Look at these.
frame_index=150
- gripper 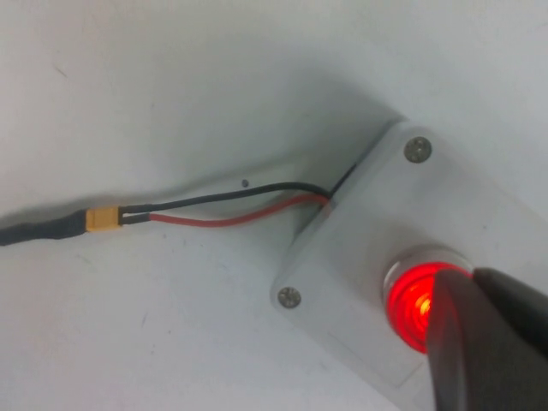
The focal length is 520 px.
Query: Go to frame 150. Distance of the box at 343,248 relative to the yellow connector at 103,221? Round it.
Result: Around 13 centimeters
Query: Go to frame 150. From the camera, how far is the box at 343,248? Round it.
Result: Around 16 centimeters
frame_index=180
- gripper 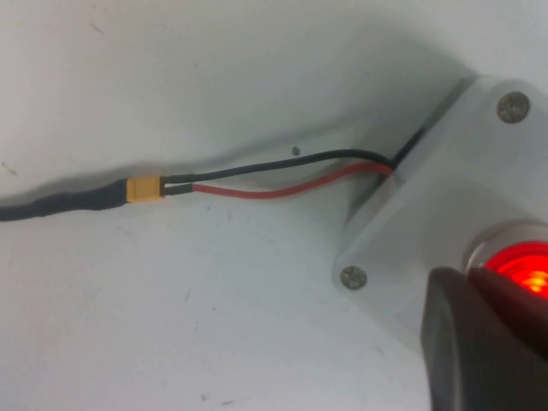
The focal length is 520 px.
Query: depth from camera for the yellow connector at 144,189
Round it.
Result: Around 22 centimeters
